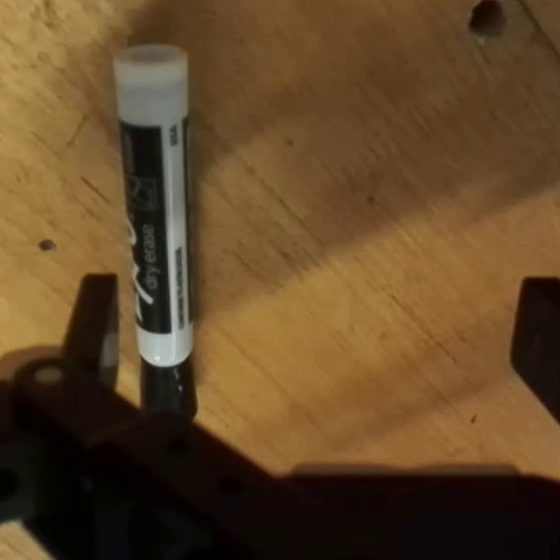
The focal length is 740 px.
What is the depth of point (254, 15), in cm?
18.5
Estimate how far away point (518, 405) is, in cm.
23.9
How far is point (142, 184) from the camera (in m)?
0.189
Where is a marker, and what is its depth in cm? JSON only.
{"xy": [151, 67], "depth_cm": 17.6}
